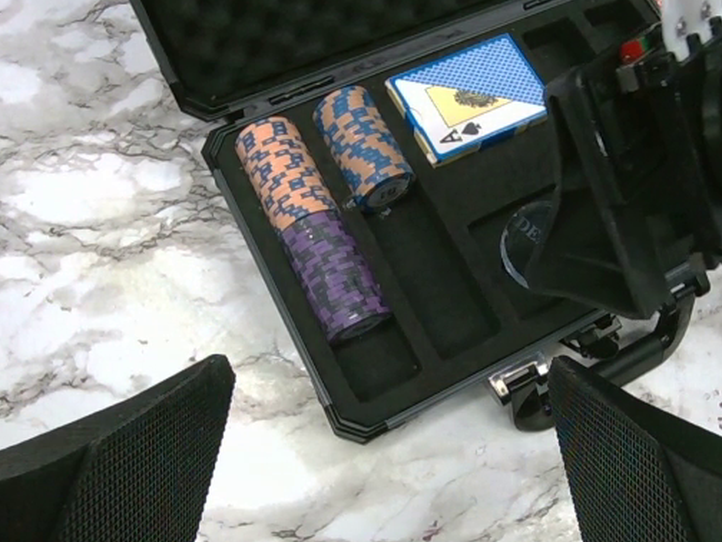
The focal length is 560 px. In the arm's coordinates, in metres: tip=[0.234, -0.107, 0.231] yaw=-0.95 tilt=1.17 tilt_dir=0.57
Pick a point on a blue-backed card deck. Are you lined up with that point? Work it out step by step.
Blue-backed card deck: pixel (472, 98)
Where the gripper would land if lowered vertically: (371, 418)
Gap right in the picture ≈ 0.059 m
Gap up in the picture ≈ 0.196 m
Picture right, in the arm's axes = (cos(yaw), sin(yaw)) = (cos(-0.95), sin(-0.95)) = (0.582, -0.813)
Picture up, in the arm's axes = (-sin(yaw), cos(yaw)) = (0.813, 0.582)
Move = gap right × picture right + gap up × picture up = 0.059 × (0.582, -0.813) + 0.196 × (0.813, 0.582) = (0.194, 0.066) m
New position = tip + move = (0.234, -0.107) + (0.194, 0.066) = (0.428, -0.041) m
Length of the move = √(0.194² + 0.066²) = 0.205 m
Lined up (within 0.02 m)? 0.205 ≥ 0.02, so no
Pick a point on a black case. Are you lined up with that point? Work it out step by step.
Black case: pixel (258, 29)
Where the gripper would land if lowered vertically: (371, 418)
Gap right in the picture ≈ -0.075 m
Gap up in the picture ≈ 0.234 m
Picture right, in the arm's axes = (cos(yaw), sin(yaw)) = (cos(-0.95), sin(-0.95)) = (0.582, -0.813)
Picture up, in the arm's axes = (-sin(yaw), cos(yaw)) = (0.813, 0.582)
Move = gap right × picture right + gap up × picture up = -0.075 × (0.582, -0.813) + 0.234 × (0.813, 0.582) = (0.147, 0.197) m
New position = tip + move = (0.234, -0.107) + (0.147, 0.197) = (0.381, 0.090) m
Length of the move = √(0.147² + 0.197²) = 0.246 m
Lined up (within 0.02 m)? 0.246 ≥ 0.02, so no
